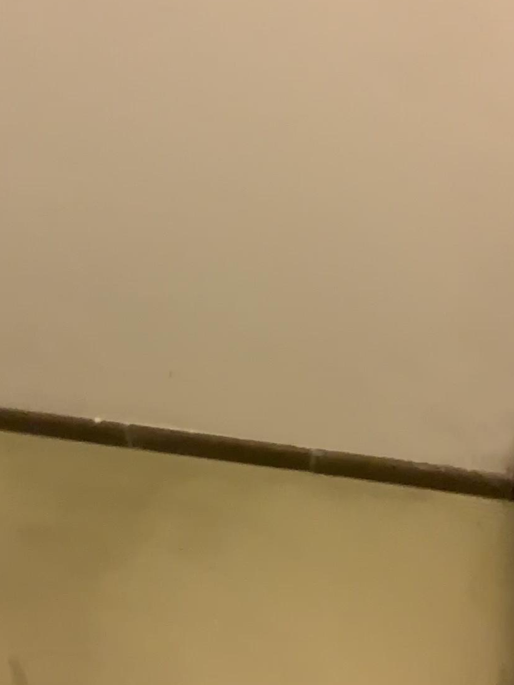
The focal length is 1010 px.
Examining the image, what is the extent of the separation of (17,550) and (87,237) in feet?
1.63

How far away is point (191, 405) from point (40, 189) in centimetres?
40

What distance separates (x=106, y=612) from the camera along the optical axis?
1.26m

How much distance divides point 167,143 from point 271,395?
43cm

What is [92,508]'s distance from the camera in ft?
4.39

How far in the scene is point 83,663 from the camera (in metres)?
1.22

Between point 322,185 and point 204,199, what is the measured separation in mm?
114

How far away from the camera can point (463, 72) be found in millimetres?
780

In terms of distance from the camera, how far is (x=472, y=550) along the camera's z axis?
1293 mm

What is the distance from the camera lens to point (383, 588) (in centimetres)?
127

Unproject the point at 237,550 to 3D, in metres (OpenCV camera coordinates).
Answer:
(-0.02, 0.27, 1.30)

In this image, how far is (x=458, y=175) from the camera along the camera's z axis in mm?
874

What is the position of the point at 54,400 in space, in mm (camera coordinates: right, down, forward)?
(-267, 77, 1323)

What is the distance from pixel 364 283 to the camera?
102 centimetres

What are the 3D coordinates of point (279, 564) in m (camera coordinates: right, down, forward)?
(0.03, 0.29, 1.29)

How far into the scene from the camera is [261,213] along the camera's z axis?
95cm
